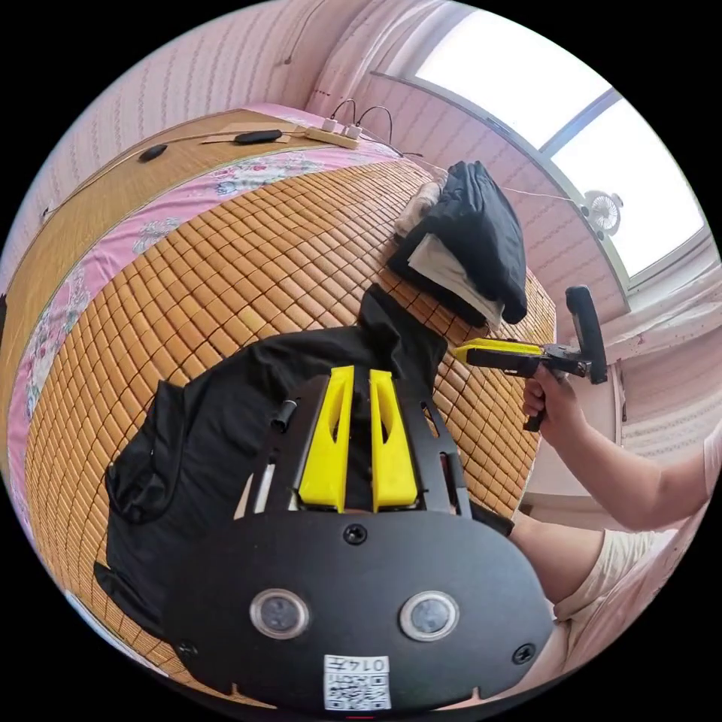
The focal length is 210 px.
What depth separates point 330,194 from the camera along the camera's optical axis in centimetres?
35.4

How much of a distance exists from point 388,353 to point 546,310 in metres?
0.69

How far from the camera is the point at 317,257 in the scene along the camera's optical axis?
297 mm

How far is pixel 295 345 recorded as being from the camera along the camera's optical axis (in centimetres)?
24.0

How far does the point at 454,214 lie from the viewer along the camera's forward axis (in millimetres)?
240

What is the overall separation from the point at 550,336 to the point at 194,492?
0.88m

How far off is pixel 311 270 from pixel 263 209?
0.17 m

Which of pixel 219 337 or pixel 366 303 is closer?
pixel 219 337

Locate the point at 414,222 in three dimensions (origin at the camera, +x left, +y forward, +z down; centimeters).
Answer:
(-8.6, 29.8, -24.3)

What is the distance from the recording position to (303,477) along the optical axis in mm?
65

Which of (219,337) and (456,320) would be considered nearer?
(219,337)

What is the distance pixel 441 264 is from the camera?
11.95 inches

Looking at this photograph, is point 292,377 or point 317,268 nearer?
point 292,377

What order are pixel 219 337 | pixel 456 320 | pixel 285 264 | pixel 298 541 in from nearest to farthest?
1. pixel 298 541
2. pixel 219 337
3. pixel 285 264
4. pixel 456 320

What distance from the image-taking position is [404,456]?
0.239ft

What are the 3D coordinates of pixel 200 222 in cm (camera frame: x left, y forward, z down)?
(27.7, 24.2, -24.6)

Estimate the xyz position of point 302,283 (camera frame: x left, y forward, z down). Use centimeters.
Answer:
(8.5, 27.6, -11.9)

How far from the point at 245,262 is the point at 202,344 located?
0.435 ft

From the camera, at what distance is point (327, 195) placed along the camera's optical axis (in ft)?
1.15

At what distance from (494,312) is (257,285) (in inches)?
15.76

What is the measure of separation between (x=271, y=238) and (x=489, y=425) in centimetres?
48.1

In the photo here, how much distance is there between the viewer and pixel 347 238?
0.33m

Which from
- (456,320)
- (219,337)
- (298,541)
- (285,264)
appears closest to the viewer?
(298,541)
